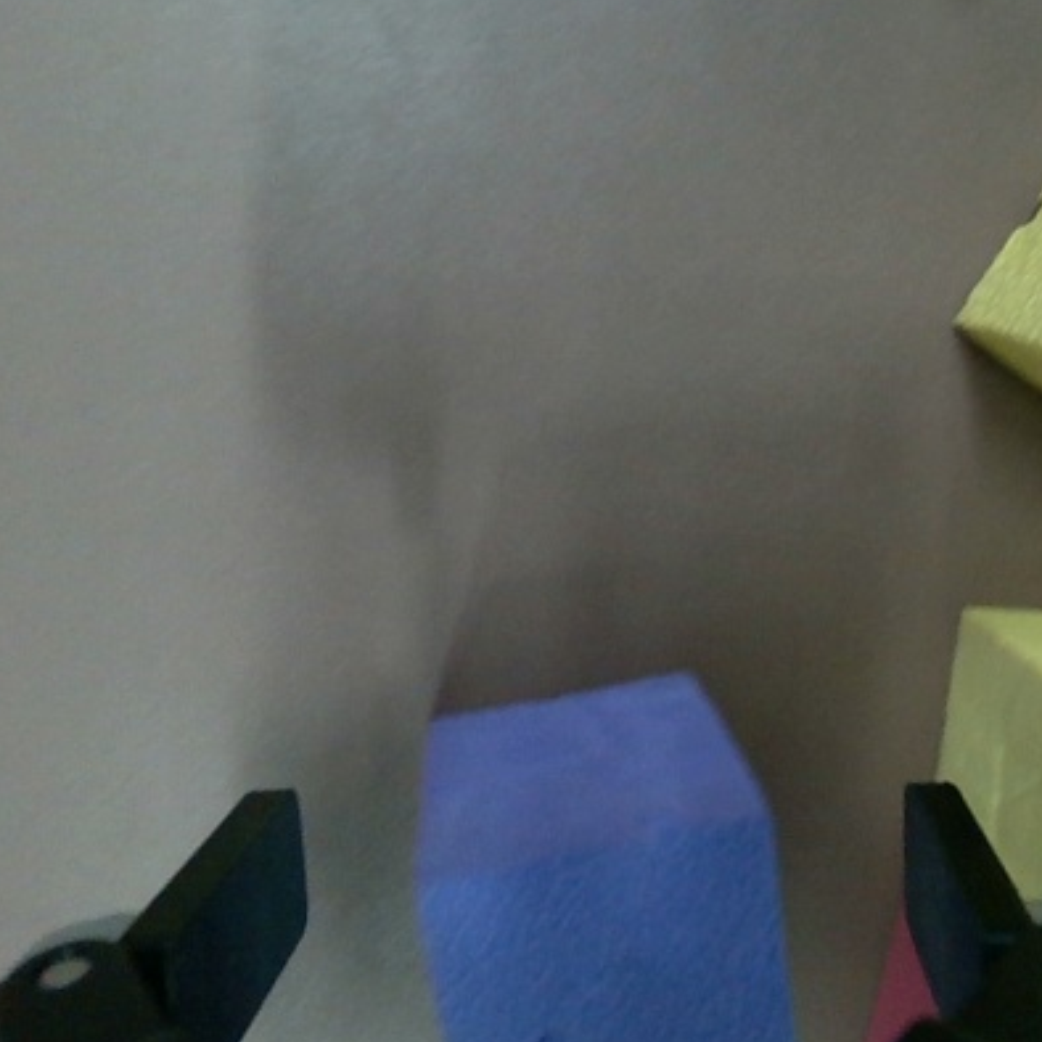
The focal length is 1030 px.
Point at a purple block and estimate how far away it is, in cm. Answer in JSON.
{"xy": [599, 858], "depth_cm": 16.2}
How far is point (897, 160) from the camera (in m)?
0.213
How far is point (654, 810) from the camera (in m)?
0.170
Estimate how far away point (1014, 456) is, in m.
0.225
